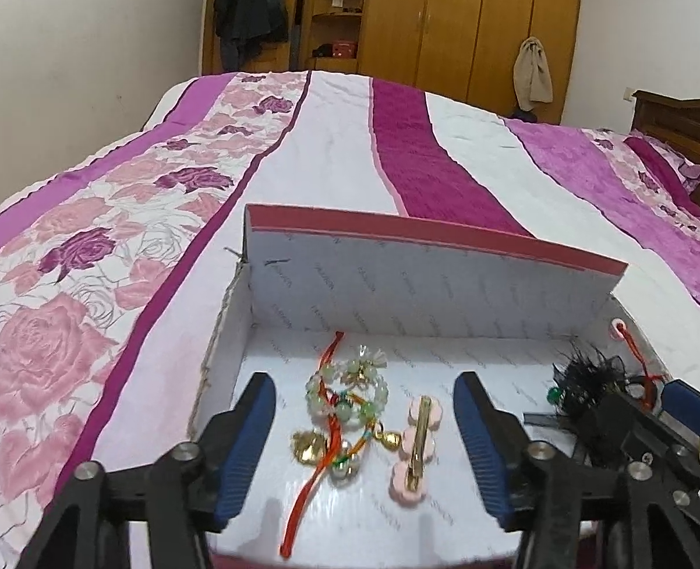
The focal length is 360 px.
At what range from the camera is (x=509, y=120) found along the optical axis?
1.060m

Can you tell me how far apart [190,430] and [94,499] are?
66 mm

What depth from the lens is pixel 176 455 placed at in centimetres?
6.9

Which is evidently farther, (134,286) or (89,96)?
(89,96)

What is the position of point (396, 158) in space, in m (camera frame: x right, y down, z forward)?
(0.090, -0.250, 0.672)

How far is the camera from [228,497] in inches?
2.62

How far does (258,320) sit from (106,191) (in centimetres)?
36.6

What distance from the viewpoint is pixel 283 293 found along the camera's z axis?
0.221m

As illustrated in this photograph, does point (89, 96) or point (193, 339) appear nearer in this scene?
point (193, 339)

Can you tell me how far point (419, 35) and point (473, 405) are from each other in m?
2.590

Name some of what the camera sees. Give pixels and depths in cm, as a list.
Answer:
- pink hair clip [416,449]: 16.0 cm
- black feather hairpiece [588,382]: 17.2 cm

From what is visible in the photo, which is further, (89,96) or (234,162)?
(89,96)

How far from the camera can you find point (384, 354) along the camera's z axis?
0.220 meters

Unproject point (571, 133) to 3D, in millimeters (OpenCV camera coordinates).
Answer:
(832, -578, 1078)

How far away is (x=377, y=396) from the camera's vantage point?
0.192 metres

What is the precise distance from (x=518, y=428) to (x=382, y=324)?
0.526ft

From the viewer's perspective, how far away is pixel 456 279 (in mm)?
221

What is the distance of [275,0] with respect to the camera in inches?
79.72
